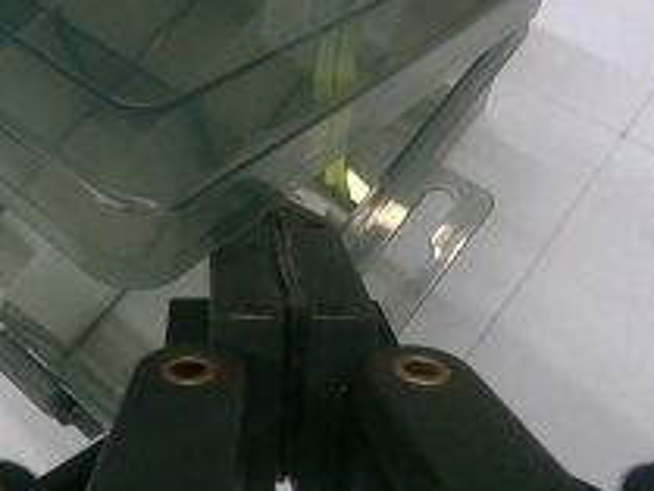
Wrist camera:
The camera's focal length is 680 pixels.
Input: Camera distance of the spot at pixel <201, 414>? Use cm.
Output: 6.5
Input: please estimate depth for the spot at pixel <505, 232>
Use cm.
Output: 18.3
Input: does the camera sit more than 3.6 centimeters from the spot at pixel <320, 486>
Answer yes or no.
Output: Yes.
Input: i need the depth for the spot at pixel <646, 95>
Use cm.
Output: 19.7
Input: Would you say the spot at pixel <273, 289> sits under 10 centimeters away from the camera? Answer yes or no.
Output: Yes.
